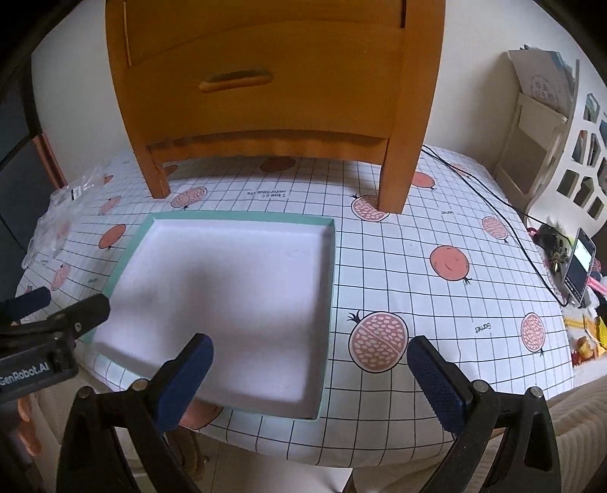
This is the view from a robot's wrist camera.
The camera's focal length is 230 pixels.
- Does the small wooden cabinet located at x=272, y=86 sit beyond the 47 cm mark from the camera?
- No.
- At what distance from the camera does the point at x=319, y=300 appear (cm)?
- About 25.2 cm from the camera.
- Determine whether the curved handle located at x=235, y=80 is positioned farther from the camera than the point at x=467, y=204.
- No.
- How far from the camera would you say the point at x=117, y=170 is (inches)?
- Looks like 21.1 in.
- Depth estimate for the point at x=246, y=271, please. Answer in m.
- The depth is 0.278 m.
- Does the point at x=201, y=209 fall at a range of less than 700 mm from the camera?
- Yes.
